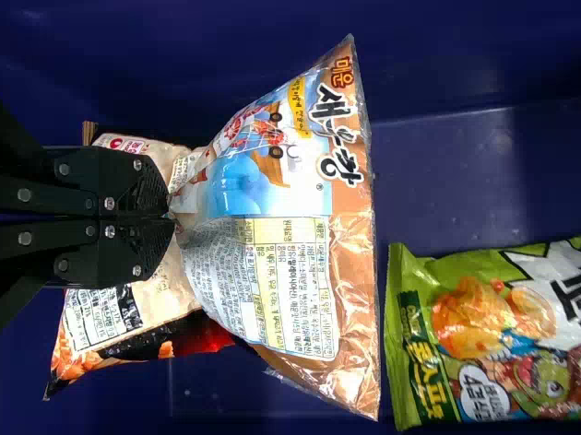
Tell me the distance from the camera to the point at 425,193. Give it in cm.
26.3 cm

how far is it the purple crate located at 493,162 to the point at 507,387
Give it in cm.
14.8 cm

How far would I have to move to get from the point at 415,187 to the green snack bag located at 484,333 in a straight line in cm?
10.8 cm

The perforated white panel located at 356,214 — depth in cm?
No perforated white panel in view, so I can't say.

